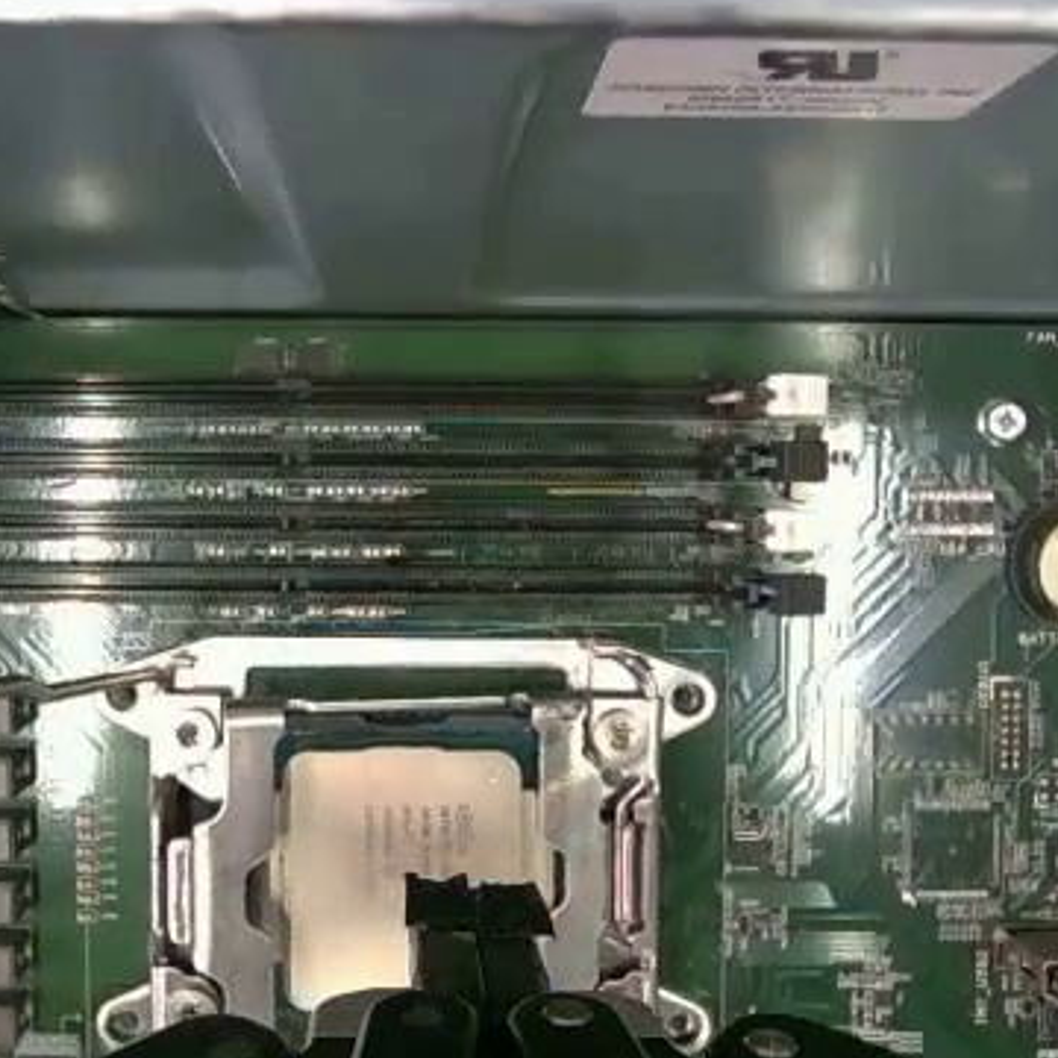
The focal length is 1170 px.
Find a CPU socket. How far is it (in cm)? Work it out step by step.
Pixel: (330, 768)
Endpoints: (155, 840), (660, 842)
Apparent span = √((660 − 155)² + (842 − 840)²) = 505 px
Real span ≈ 8.3 cm
Distance from the camera = focal length × real span ÷ apparent span = 1170 × 8.3 ÷ 505 = 19.2 cm
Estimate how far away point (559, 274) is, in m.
0.165
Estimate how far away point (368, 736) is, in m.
0.189
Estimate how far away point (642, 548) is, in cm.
19.3
